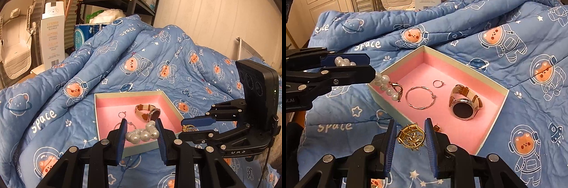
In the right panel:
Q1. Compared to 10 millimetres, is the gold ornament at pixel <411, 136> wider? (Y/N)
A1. Y

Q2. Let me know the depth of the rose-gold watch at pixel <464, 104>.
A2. 203 millimetres

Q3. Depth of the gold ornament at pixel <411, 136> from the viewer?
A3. 115 millimetres

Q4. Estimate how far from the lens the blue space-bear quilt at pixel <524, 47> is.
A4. 210 millimetres

